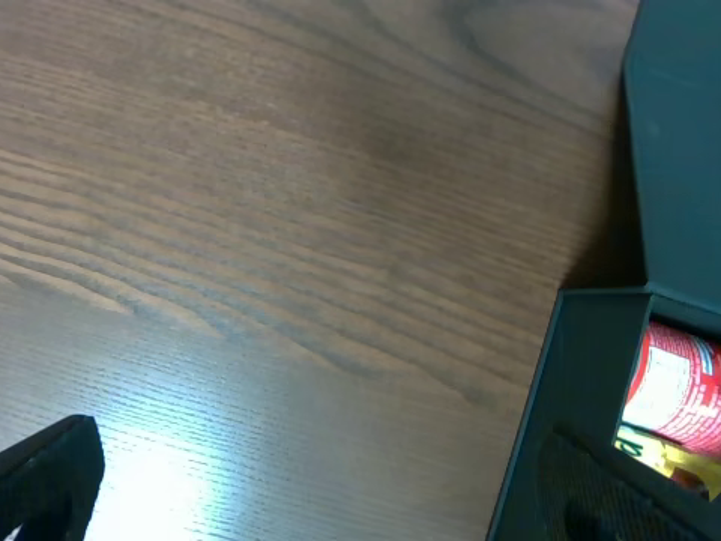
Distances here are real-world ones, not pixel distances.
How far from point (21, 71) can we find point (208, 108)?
0.401 ft

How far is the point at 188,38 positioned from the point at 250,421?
0.25 m

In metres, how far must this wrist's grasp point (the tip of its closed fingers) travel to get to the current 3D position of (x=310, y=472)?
0.24

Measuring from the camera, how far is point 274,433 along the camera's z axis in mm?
307

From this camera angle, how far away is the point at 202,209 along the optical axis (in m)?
0.31

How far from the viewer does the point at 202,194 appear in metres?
0.31

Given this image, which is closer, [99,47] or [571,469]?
[571,469]

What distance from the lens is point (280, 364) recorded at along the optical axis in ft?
1.02

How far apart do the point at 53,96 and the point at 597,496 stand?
35.2 centimetres

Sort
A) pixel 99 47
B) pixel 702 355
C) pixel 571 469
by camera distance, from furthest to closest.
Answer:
pixel 99 47
pixel 702 355
pixel 571 469

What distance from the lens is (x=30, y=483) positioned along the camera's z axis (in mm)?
69

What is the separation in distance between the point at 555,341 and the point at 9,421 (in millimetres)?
351

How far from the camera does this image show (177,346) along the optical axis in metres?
0.30

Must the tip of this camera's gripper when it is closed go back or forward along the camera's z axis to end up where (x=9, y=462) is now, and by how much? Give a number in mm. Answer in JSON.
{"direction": "back", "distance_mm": 28}

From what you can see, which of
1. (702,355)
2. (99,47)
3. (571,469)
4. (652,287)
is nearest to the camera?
(571,469)

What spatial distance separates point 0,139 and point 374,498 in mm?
333

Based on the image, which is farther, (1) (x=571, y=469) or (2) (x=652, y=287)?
(2) (x=652, y=287)

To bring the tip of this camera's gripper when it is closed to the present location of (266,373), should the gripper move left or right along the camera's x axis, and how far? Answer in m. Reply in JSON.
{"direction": "left", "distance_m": 0.051}

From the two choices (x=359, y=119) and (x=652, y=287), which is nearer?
(x=652, y=287)

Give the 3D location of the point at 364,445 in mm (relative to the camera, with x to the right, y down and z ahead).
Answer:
(2, 113, 315)

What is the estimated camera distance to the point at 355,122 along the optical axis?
1.063 feet

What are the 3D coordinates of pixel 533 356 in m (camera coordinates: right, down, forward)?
(0.114, 0.057, 0.334)

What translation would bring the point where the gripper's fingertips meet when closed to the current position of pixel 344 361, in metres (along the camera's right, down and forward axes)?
(-0.001, 0.025, 0.221)

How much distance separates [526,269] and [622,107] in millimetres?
133

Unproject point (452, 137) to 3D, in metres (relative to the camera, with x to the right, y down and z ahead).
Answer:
(0.061, -0.089, 0.333)

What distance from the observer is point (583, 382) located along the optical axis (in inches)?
11.33

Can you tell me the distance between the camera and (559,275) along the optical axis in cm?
33.9
